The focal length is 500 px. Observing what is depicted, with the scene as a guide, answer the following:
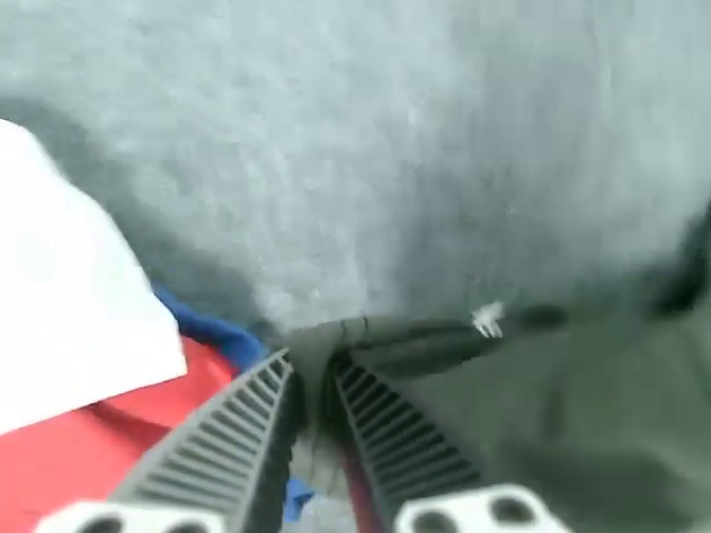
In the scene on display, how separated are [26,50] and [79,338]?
152 mm

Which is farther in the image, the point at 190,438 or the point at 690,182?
the point at 690,182

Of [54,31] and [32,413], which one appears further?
[54,31]

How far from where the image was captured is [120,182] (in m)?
0.241

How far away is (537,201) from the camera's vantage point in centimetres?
24.6

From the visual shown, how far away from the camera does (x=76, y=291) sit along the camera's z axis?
191 mm

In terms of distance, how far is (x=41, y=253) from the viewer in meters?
0.189

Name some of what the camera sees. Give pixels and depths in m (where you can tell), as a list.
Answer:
- olive shirt (554, 410)
- white shirt (68, 301): 0.189 m

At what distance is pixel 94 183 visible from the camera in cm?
24.0

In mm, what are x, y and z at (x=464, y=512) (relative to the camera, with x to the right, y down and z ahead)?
(16, 35, 72)

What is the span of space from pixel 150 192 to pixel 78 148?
4.0 cm

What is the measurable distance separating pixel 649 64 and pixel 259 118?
194 mm

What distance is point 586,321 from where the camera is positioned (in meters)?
0.245

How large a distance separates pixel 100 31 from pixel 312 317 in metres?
0.171

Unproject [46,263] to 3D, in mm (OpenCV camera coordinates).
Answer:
(-115, -2, 189)

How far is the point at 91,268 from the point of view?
0.643 feet

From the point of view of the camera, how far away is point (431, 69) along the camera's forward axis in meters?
0.246
